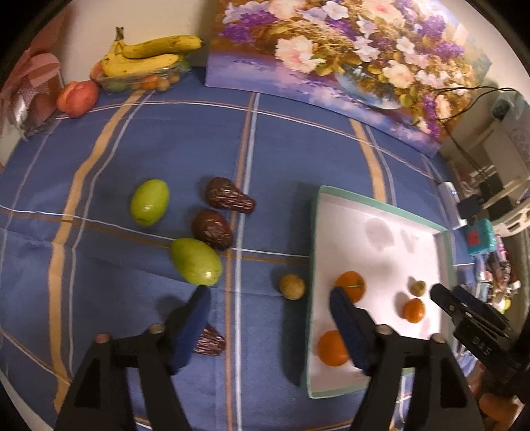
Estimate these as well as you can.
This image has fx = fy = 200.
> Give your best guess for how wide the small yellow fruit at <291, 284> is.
2.5 cm
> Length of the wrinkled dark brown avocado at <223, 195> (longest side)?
5.0 cm
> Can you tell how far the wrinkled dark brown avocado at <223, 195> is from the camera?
19.7 cm
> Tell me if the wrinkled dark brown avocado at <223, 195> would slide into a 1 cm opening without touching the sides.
No
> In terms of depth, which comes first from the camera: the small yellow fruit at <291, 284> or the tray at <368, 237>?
The small yellow fruit
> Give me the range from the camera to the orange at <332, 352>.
16.3 cm
